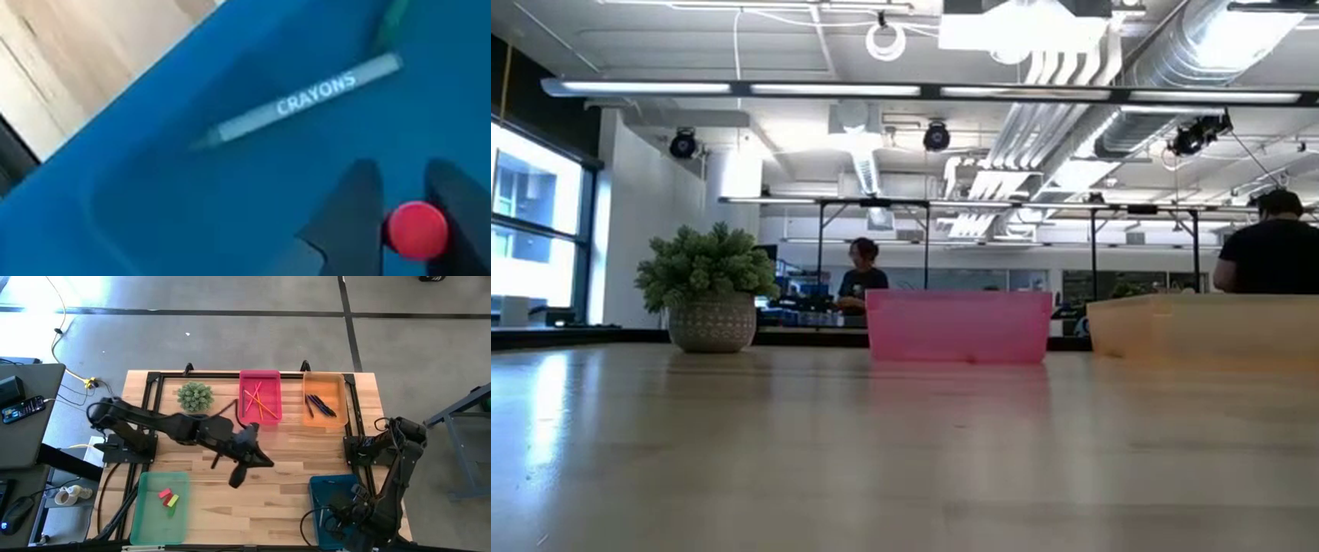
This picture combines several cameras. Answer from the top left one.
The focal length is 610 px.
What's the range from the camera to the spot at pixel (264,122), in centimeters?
24.3 centimeters
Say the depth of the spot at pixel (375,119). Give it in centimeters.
24.1 centimeters
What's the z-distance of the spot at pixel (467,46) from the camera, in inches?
9.1 inches
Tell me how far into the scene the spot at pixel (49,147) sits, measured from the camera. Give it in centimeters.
26.2 centimeters
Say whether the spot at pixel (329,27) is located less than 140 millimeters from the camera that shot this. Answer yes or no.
no
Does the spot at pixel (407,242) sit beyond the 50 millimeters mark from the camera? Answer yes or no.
yes
